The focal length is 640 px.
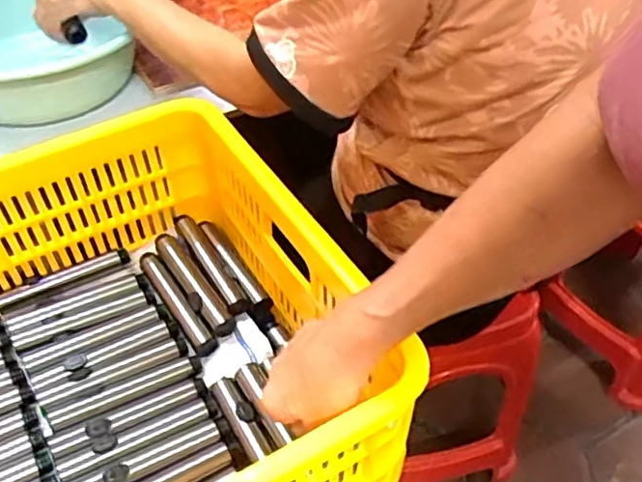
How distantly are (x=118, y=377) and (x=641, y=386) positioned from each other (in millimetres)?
1004

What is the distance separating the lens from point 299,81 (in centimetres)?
59.7

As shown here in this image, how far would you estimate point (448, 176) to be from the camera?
0.620 metres

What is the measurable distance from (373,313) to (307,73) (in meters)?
0.269

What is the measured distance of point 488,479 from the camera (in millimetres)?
1142

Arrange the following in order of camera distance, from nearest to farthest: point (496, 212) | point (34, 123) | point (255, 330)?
1. point (496, 212)
2. point (255, 330)
3. point (34, 123)

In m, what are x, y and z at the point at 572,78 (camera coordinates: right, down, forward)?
(0.211, -0.135, 0.558)

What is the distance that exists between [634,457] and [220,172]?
955 mm

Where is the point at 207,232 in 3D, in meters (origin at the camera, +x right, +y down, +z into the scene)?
(-0.135, -0.010, 0.758)

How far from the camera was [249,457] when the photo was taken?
56.8 cm

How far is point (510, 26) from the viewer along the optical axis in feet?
1.706

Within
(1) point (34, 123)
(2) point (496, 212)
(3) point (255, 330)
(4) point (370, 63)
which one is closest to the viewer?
(2) point (496, 212)

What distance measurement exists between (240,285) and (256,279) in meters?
0.027

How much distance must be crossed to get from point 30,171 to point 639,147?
0.543 metres

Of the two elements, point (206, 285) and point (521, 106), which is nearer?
point (521, 106)

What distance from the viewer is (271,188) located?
594 millimetres

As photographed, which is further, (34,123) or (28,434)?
(34,123)

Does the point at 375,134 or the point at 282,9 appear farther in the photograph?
the point at 375,134

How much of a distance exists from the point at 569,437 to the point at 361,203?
32.60 inches

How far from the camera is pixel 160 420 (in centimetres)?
58.0

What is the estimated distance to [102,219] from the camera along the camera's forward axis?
709mm

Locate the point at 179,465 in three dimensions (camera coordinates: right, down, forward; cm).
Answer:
(-12.5, 19.7, 55.1)

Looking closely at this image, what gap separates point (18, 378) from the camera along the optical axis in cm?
61.2
